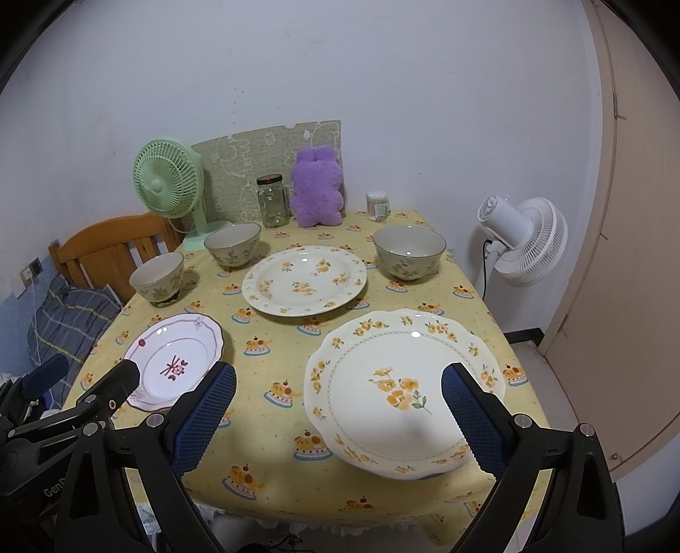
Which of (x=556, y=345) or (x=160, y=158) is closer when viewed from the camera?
(x=160, y=158)

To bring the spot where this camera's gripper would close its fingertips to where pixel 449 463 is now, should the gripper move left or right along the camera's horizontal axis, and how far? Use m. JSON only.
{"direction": "right", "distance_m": 0.094}

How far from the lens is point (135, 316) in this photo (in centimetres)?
40.7

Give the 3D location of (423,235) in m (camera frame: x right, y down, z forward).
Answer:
(0.157, -0.103, 0.458)

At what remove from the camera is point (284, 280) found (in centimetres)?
45.6

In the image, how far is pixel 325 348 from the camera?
0.963ft

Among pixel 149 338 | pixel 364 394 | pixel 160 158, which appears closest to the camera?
pixel 364 394

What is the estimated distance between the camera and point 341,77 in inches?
20.76

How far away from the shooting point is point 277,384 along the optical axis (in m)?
0.292

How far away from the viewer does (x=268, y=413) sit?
0.852 ft

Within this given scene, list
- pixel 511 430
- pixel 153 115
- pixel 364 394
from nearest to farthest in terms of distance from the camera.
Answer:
pixel 511 430 < pixel 364 394 < pixel 153 115

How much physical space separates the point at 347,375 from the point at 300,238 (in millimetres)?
409

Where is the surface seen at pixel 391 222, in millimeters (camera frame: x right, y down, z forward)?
(141, -183, 668)

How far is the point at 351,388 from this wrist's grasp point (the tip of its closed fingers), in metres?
0.161

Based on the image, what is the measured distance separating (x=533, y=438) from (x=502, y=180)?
0.893 m

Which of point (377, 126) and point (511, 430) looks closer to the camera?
point (511, 430)

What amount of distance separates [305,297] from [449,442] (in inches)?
11.68

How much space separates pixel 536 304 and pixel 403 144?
3.211 ft

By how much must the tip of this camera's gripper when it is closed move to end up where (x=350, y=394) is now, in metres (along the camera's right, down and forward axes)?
(0.012, 0.074, 0.138)

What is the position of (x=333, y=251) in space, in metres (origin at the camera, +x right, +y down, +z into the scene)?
(-0.008, -0.075, 0.485)

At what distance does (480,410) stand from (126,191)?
42.21 inches

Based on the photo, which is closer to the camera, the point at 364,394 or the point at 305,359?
the point at 364,394

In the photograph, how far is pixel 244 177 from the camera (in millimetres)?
691

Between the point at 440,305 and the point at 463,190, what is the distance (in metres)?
0.529

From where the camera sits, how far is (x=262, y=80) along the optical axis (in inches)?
20.47

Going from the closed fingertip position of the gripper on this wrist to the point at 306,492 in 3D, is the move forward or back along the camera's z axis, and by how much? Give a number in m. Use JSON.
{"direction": "forward", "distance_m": 0.057}

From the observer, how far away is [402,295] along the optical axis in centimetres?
41.7
